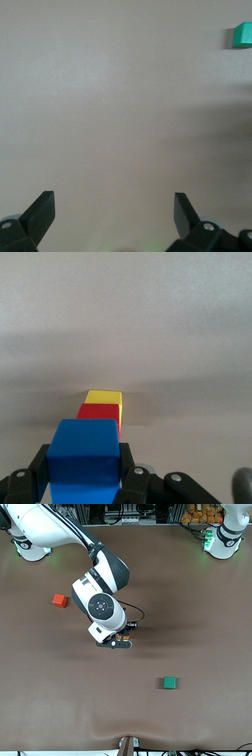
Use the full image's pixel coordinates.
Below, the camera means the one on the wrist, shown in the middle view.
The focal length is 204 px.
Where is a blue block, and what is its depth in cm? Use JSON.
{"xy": [83, 451], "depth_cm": 13.5}
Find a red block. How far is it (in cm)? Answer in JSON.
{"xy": [98, 411], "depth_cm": 24.1}
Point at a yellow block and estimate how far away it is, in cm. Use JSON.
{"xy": [104, 397], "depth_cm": 28.7}
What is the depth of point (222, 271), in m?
0.247
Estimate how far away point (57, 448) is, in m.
0.138
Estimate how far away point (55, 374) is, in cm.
30.8
